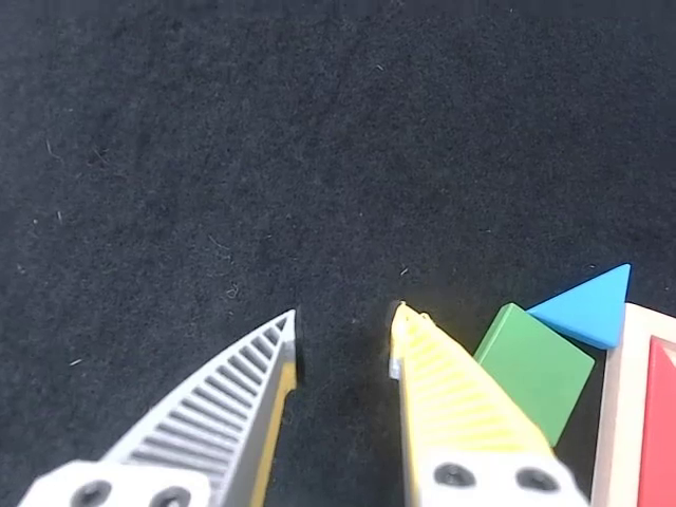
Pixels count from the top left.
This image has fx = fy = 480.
In this picture, how far from the camera is the surface at column 636, row 407? Round it.
16 centimeters

how far away is the surface at column 471, row 337 from the camera in this shot
Round it.
17 centimeters

Give the 3D distance separating the surface at column 496, row 33 and the surface at column 447, row 113. Round it.
5 centimeters

How far do you reckon the surface at column 336, row 243 is from the surface at column 20, row 128? Round it.
12 centimeters

Straight-line distance, the surface at column 298, row 246 to the surface at column 636, row 407? Round it.
13 centimeters

The surface at column 447, row 113: more than 10 centimeters from the lens or not? (Y/N)
Y

